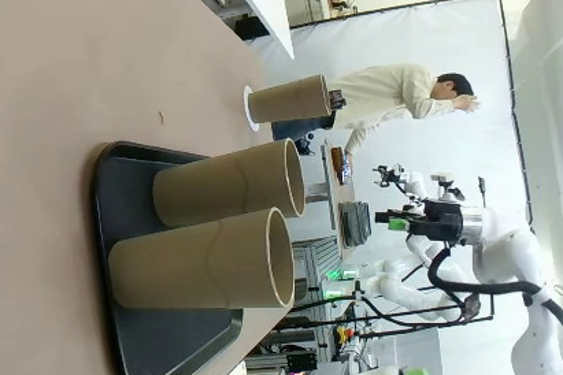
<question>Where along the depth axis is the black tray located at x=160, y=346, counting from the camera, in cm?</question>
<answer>Approximately 50.8 centimeters</answer>
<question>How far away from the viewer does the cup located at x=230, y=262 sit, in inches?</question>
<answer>Approximately 15.1 inches</answer>
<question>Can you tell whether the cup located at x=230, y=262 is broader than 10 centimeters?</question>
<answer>No</answer>
